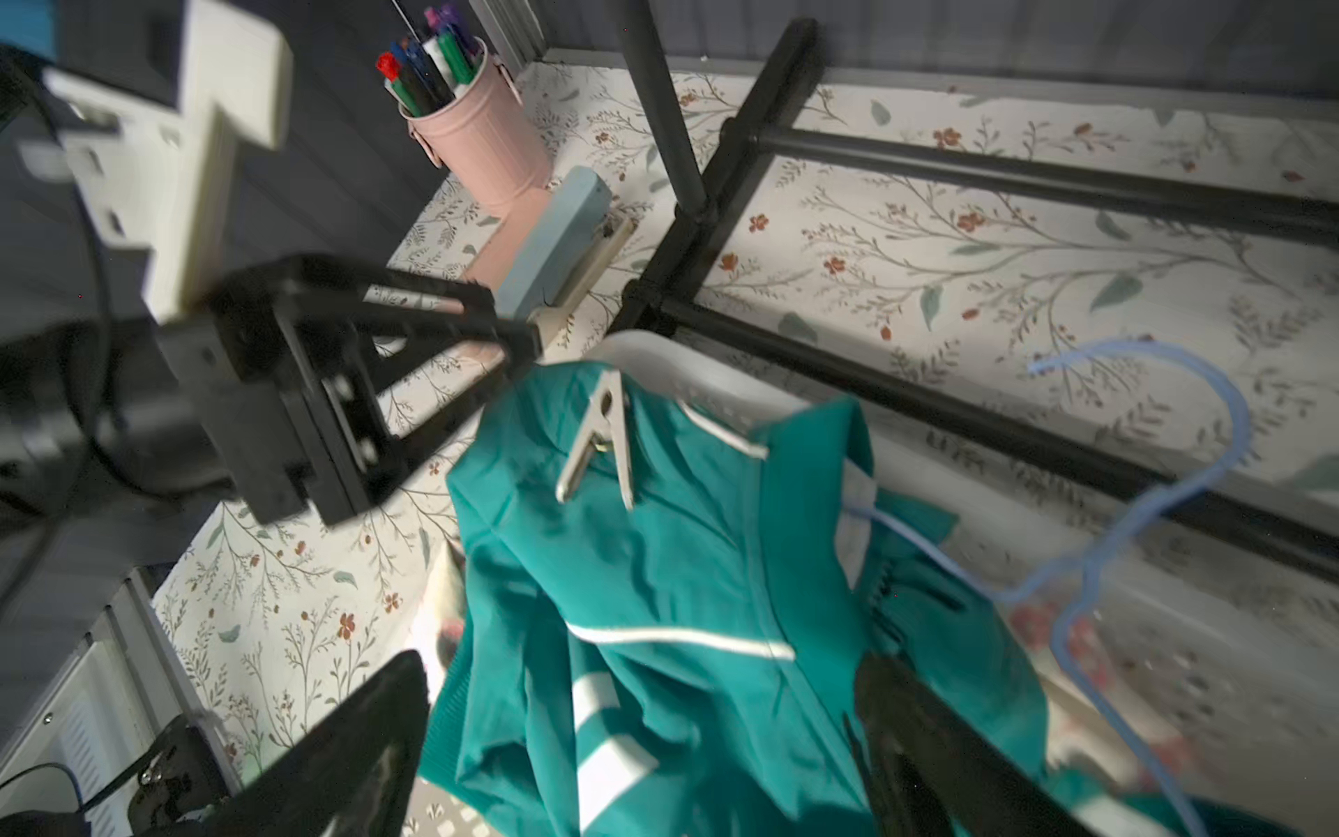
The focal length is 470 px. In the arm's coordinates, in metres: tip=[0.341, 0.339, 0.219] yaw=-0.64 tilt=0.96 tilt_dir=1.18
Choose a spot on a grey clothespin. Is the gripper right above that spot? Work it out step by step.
Grey clothespin: pixel (600, 443)
Spot straight below the gripper: (729, 669)
Gap right in the picture ~ -0.048 m
Gap up in the picture ~ 0.081 m
Picture right, in the arm's axes = (cos(yaw), sin(yaw)) = (cos(-0.64), sin(-0.64)) = (0.802, -0.597)
Picture up, in the arm's axes = (-sin(yaw), cos(yaw)) = (0.597, 0.802)
Move = gap right * picture right + gap up * picture up = -0.048 * (0.802, -0.597) + 0.081 * (0.597, 0.802) = (0.010, 0.094) m
New position = tip + move = (0.341, 0.339) + (0.010, 0.094) = (0.351, 0.433) m
Distance to move = sqrt(0.010**2 + 0.094**2) = 0.095 m
Lined up (within 0.02 m)? 0.095 >= 0.02, so no
